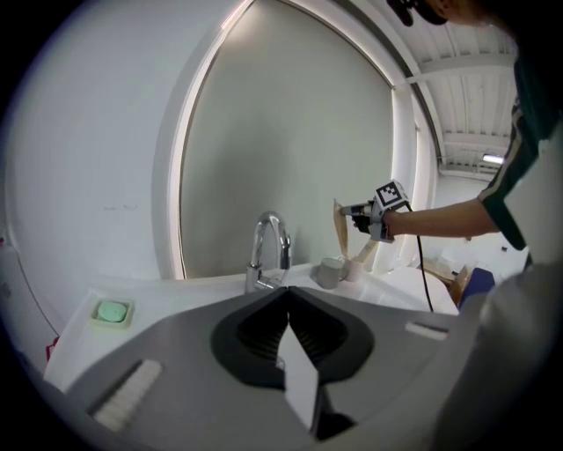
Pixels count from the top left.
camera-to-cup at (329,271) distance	43 cm
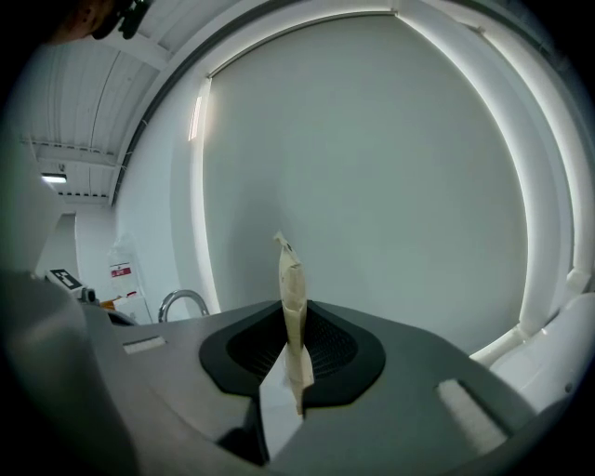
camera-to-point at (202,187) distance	65 cm
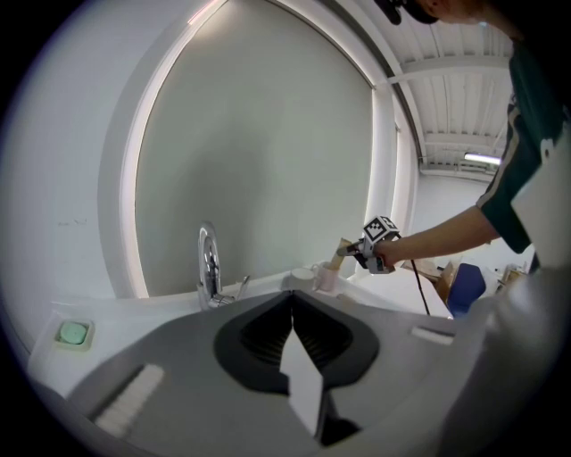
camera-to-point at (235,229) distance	48 cm
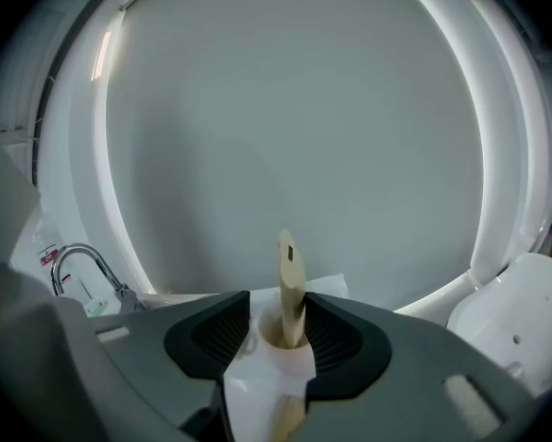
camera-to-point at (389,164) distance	29 cm
